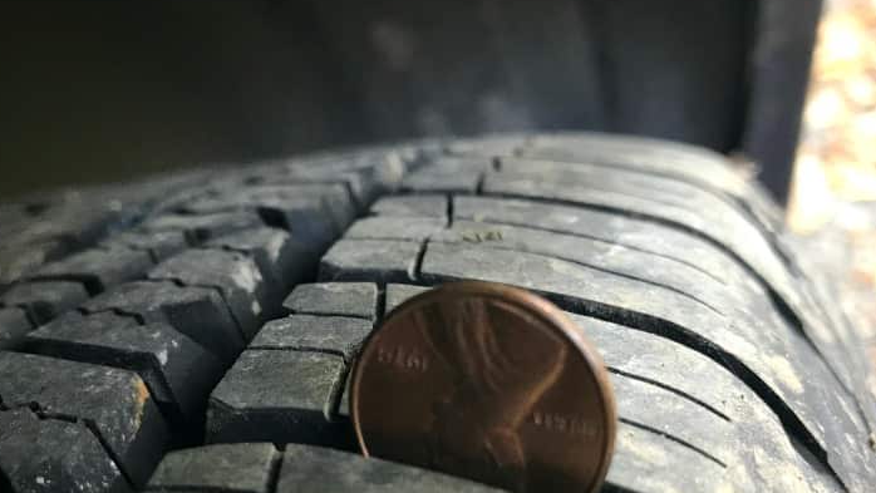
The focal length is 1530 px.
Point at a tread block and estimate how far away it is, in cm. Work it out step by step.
Location: (630, 392)
Edge pixels: (261, 328), (732, 433)
Span in the image = √((732 − 261)² + (433 − 328)²) = 483 px
Physical span ≈ 3.8 cm
Distance from the camera = focal length × physical span / span in the image = 1530 × 3.8 / 483 = 12.0 cm
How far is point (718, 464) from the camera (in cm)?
11.5
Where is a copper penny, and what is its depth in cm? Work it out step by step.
Location: (488, 392)
Edge pixels: (363, 349), (614, 437)
Span in the image = √((614 − 363)² + (437 − 349)²) = 266 px
Physical span ≈ 1.9 cm
Distance from the camera = focal length × physical span / span in the image = 1530 × 1.9 / 266 = 10.9 cm
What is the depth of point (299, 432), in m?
0.119
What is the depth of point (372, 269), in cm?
14.1
